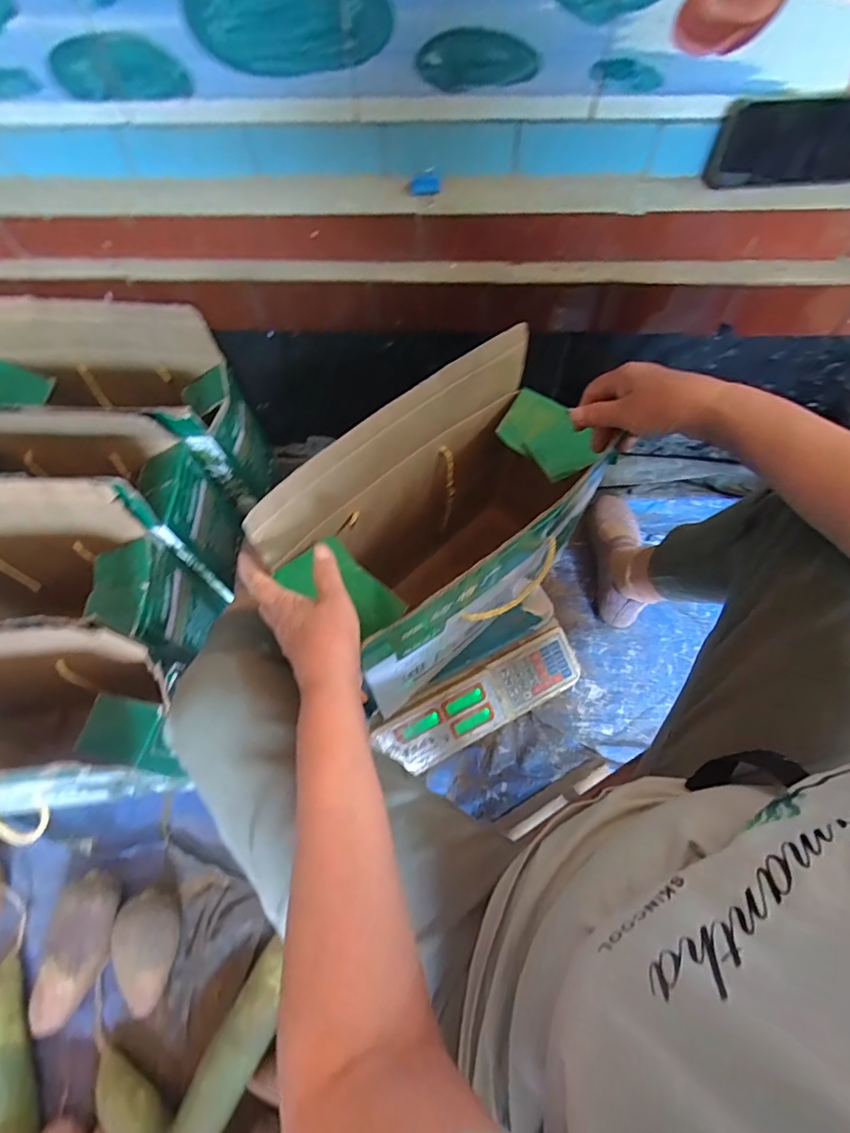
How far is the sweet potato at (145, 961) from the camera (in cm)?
63.4
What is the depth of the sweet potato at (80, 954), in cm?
63.6
